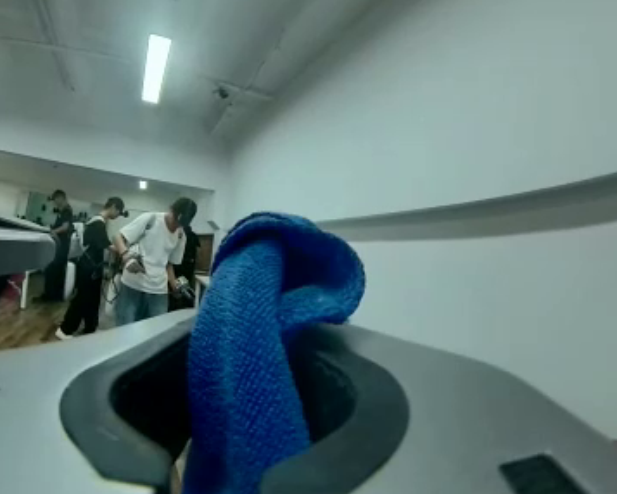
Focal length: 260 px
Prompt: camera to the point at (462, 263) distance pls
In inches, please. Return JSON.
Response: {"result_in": 52.4}

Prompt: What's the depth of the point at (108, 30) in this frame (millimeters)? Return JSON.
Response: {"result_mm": 1489}

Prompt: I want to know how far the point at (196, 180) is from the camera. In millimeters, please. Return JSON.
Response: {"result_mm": 3650}

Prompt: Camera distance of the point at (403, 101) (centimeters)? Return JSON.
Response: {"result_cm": 138.3}

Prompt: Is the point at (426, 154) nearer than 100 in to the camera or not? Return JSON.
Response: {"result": true}

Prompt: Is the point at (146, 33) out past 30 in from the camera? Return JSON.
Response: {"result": true}

